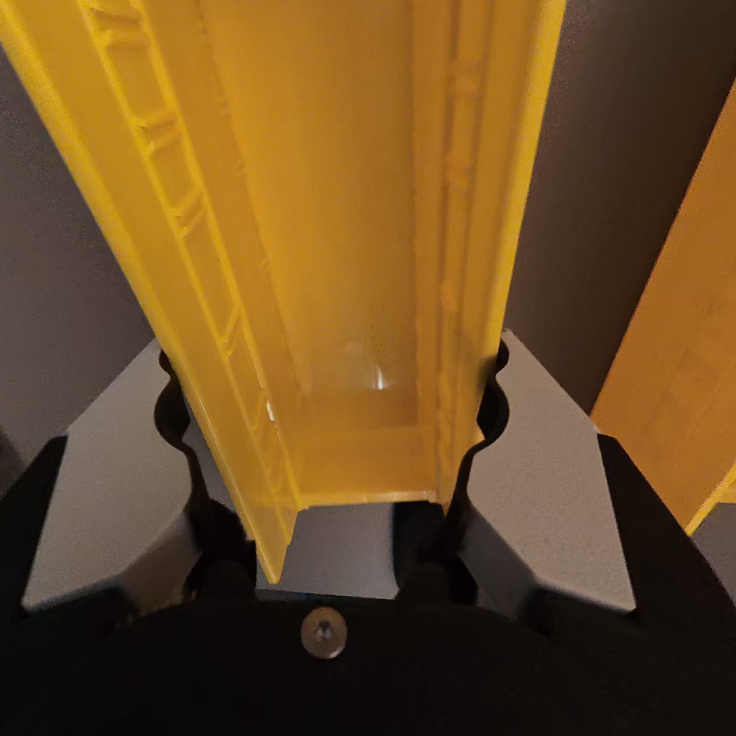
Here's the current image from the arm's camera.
Q: Of point <393, 203> and point <620, 339>, which has the smaller depth?
A: point <393, 203>
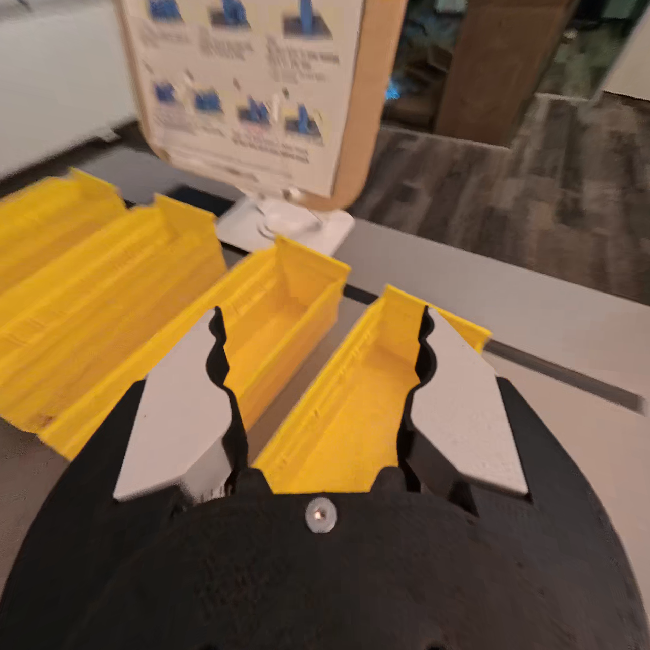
Q: Of point <145, 52> and point <603, 148>, which has the smaller depth?
A: point <145, 52>
